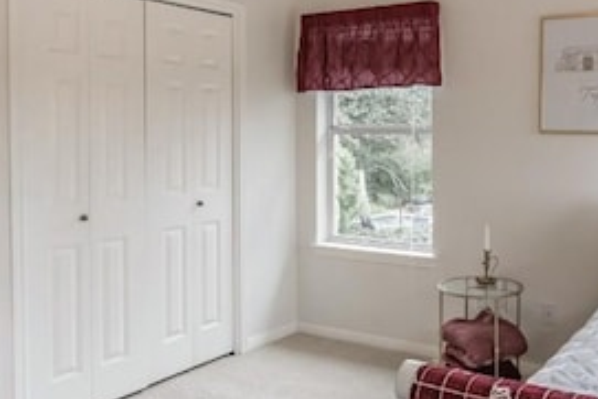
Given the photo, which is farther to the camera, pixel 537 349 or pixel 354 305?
pixel 354 305

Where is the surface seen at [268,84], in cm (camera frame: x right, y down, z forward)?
(-17, -72, 406)

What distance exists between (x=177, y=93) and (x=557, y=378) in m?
2.56

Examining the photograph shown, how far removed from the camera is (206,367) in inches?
153

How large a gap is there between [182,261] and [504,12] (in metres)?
2.23

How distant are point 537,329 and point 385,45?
1.83 metres

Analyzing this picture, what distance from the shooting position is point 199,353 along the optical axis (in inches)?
152

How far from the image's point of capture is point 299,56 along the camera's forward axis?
4.09 m

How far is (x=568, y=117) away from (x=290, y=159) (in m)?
1.87

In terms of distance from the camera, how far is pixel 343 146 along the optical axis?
418 centimetres

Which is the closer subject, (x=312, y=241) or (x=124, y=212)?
(x=124, y=212)

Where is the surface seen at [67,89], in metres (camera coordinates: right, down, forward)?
(-1.01, -0.52, 3.16)

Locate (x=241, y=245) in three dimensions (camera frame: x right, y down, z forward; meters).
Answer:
(-0.30, 0.26, 3.98)

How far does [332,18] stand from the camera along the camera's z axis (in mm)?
3881

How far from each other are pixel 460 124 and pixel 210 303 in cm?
176

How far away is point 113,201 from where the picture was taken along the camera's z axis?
3.39 meters

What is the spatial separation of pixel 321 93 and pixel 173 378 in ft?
6.05

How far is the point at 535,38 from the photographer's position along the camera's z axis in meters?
3.16

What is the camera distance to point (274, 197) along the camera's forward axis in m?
4.19

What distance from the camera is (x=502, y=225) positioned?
3396 mm

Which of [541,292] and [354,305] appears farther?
[354,305]
